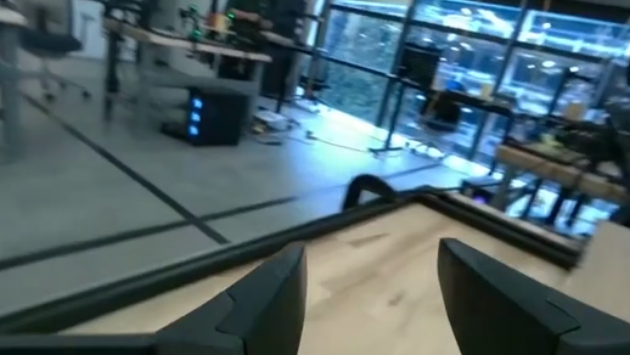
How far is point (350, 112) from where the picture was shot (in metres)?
4.941

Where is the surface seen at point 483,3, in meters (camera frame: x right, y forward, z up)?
(1.763, 4.060, 1.825)

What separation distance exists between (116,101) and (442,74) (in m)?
2.799

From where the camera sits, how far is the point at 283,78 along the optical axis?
407.9 centimetres

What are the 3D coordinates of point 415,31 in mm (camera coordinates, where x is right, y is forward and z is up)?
(1142, 4452, 1661)

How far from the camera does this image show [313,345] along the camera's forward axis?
351 millimetres

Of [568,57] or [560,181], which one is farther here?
[568,57]

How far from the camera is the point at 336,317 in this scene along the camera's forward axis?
39.6cm

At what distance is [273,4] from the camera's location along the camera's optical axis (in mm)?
4064

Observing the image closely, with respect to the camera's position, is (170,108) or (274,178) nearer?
(274,178)

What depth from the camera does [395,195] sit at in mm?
728

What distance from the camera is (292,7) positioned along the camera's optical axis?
420.6cm

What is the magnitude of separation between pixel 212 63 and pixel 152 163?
1097 mm

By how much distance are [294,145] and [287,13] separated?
147.5 cm

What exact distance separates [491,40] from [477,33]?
0.582ft

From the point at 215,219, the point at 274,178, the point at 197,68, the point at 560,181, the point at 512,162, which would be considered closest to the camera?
the point at 560,181

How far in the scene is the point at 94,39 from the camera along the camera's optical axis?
354.5cm

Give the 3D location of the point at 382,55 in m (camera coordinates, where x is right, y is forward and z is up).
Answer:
(0.798, 4.637, 1.436)

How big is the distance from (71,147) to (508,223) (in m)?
2.647

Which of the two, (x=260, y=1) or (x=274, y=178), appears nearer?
(x=274, y=178)

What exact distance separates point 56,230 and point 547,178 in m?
2.165

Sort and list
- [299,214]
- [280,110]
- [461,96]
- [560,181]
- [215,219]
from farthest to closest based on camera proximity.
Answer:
[280,110] → [461,96] → [299,214] → [215,219] → [560,181]

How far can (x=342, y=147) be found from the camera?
4.110 metres
